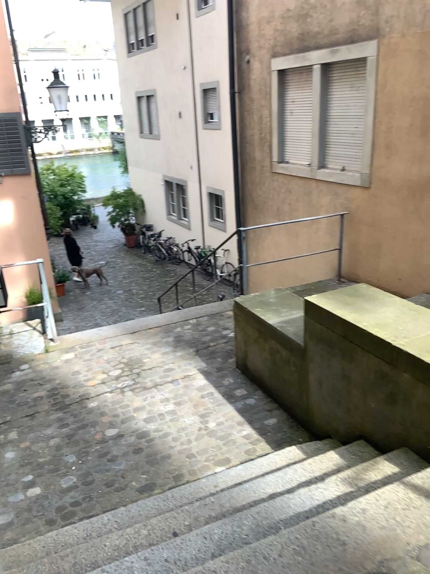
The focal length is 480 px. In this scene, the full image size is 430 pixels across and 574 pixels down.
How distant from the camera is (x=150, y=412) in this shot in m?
3.68

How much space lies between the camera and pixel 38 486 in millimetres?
2982

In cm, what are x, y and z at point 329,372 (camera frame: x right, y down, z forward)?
(71, 56, 296)

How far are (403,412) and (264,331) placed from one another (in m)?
1.29

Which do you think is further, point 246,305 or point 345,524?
point 246,305

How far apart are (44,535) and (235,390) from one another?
1840 mm

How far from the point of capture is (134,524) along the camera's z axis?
7.66 feet

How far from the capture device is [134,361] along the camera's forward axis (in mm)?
4469

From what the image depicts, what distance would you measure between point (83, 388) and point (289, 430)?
5.87 feet

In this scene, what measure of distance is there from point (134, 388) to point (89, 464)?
3.07 ft

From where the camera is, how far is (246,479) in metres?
2.59

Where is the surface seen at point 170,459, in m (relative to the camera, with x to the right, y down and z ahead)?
(-0.29, 1.17, 3.13)

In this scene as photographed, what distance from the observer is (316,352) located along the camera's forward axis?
9.99 ft

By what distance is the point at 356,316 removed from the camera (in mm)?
2734

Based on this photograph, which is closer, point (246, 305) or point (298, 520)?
point (298, 520)

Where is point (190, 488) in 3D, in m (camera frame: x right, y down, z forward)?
(-0.13, 1.18, 2.73)

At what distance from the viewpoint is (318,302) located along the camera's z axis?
115 inches

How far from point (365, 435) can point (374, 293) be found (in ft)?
2.82

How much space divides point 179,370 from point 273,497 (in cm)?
211

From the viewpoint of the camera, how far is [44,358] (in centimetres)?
458
